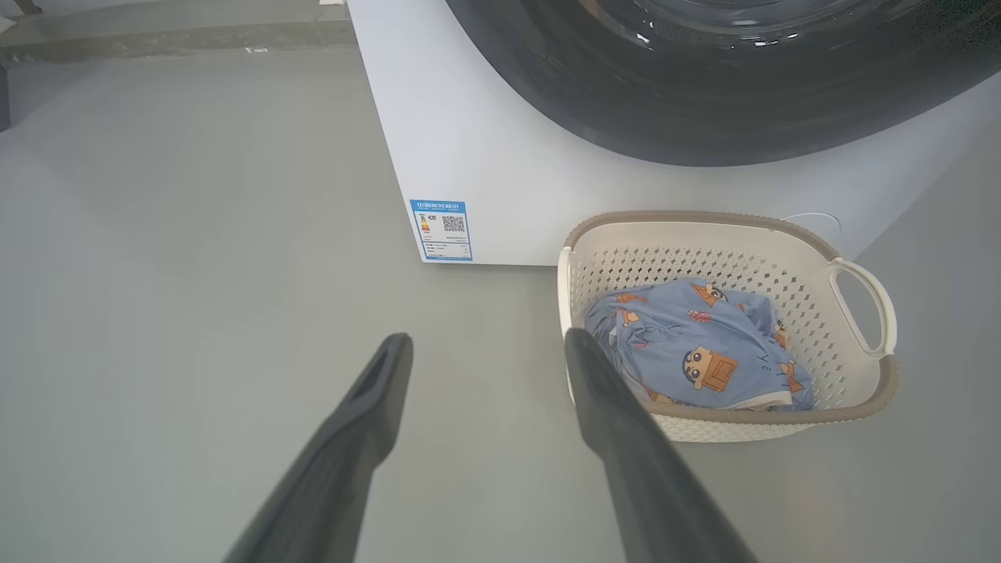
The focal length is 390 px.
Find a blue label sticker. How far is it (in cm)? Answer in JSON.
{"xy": [439, 216], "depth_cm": 47.0}
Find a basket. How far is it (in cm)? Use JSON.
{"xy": [755, 255], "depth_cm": 43.5}
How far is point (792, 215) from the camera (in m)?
0.427
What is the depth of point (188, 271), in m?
0.571
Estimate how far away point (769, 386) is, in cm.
35.1
